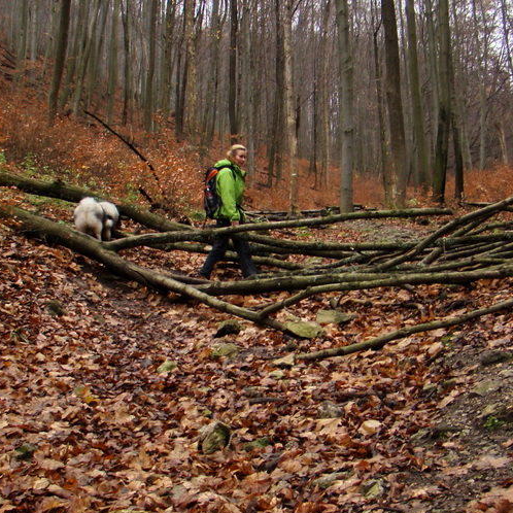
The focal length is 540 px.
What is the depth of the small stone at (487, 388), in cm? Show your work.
Edges: (470, 393), (500, 381)
Actual size ~ 24.4 cm
Size in the image = sqrt((500 - 470)**2 + (393 - 381)**2) = 32 px
Depth = focal length * actual size / size in the image = 540 * 24.4 / 32 = 411.8 cm
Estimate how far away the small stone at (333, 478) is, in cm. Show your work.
Edges: (315, 486), (349, 471)
Actual size ~ 25.2 cm
Size in the image = sqrt((349 - 315)**2 + (486 - 471)**2) = 37 px
Depth = focal length * actual size / size in the image = 540 * 25.2 / 37 = 367.8 cm
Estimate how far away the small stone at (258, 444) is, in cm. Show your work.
Edges: (243, 448), (269, 440)
Actual size ~ 21.7 cm
Size in the image = sqrt((269 - 243)**2 + (448 - 440)**2) = 27 px
Depth = focal length * actual size / size in the image = 540 * 21.7 / 27 = 434.0 cm
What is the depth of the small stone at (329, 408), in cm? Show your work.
Edges: (317, 409), (343, 409)
Actual size ~ 21.9 cm
Size in the image = 343 - 317 = 26 px
Depth = focal length * actual size / size in the image = 540 * 21.9 / 26 = 454.8 cm
